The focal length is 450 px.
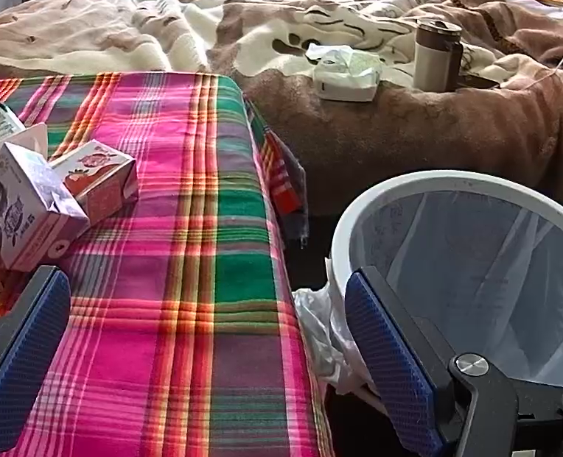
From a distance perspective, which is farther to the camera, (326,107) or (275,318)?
(326,107)

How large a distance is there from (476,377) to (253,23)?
935mm

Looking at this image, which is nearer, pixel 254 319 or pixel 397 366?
pixel 397 366

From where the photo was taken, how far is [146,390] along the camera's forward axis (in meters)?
0.209

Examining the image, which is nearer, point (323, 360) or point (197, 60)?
point (323, 360)

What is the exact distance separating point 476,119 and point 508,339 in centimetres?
40.0

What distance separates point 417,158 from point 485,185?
11.71 inches

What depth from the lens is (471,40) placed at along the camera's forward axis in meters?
1.074

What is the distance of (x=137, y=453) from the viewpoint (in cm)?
18.0

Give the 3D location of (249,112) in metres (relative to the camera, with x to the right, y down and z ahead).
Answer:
(-0.040, -0.150, 0.577)

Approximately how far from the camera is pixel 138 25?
3.215 feet

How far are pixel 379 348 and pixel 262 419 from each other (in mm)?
124

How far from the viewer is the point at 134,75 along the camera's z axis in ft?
1.753

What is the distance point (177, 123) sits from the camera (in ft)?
1.451

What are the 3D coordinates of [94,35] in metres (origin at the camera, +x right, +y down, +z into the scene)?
(-0.410, -0.427, 0.888)

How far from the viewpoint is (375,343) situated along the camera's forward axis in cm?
10.3

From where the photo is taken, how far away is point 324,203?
2.240 feet
